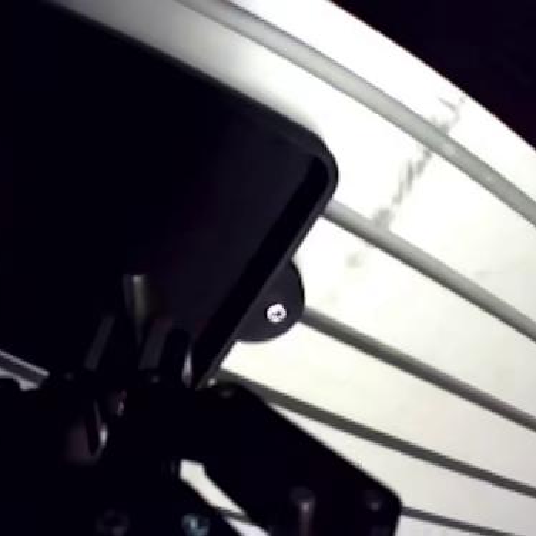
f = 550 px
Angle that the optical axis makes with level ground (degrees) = 63
